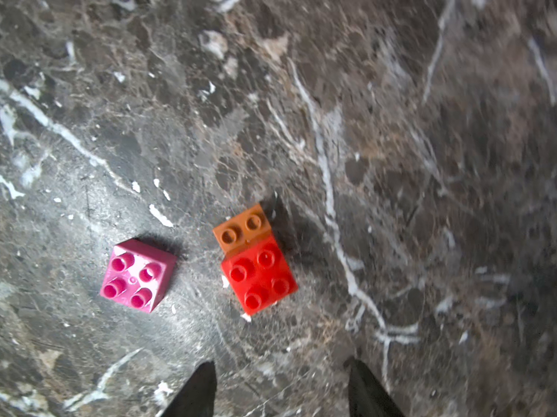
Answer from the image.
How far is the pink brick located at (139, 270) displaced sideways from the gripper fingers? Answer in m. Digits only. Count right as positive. -0.08
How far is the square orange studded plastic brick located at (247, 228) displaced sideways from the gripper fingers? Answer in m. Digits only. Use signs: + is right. -0.02
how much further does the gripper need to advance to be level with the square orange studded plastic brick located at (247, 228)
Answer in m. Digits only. 0.07
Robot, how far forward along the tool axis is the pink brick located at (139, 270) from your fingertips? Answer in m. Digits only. 0.06
